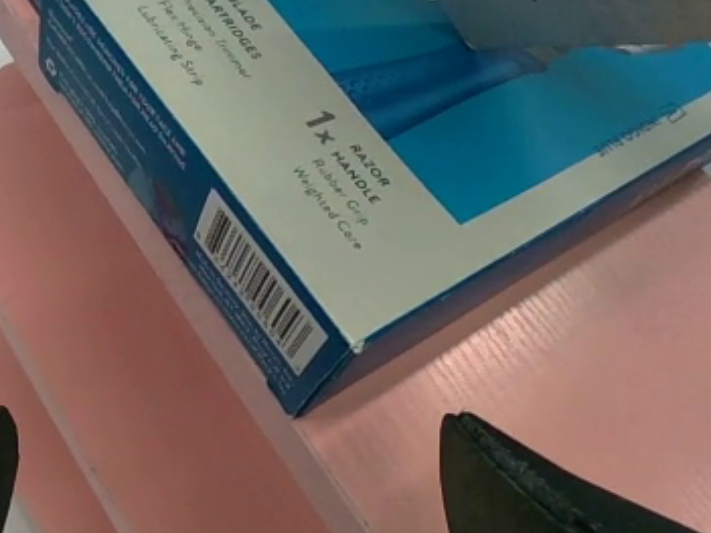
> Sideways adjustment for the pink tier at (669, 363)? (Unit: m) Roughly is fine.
That's 0.12 m to the right.
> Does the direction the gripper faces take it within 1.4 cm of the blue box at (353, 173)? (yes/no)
no
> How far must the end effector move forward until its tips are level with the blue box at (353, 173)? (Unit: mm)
49 mm more.
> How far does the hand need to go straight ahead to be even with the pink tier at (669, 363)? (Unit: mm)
49 mm in the pointing direction.
